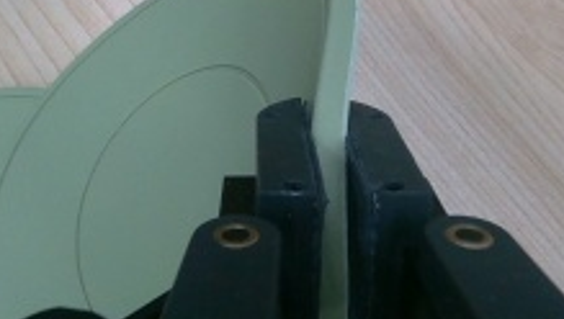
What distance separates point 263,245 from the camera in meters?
0.071

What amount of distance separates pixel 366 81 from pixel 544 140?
6.5 cm

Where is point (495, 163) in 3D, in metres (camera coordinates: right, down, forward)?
(0.074, 0.001, 0.197)

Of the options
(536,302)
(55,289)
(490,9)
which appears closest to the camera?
(536,302)

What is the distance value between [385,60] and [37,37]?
0.450 feet

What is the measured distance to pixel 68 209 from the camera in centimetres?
19.4

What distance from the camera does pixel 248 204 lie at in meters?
0.089

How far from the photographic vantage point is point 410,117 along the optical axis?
0.203m

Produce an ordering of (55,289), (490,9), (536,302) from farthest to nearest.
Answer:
(490,9), (55,289), (536,302)

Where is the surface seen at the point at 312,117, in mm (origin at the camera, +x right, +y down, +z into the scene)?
(5, -7, 97)

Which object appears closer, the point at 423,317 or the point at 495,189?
the point at 423,317

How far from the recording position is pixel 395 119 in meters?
0.203

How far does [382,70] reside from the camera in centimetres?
20.8

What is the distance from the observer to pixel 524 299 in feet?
0.201

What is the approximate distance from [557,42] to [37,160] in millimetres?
196

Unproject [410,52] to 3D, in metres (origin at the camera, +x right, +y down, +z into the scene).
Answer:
(0.048, -0.040, 0.209)

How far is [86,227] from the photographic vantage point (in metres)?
0.191

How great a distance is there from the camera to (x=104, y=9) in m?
0.219

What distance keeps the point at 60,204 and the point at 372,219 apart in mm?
148

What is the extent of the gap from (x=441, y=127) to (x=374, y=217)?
133 mm

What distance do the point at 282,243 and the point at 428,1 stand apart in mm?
165

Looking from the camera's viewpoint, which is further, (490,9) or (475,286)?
(490,9)

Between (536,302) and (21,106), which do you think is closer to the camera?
(536,302)
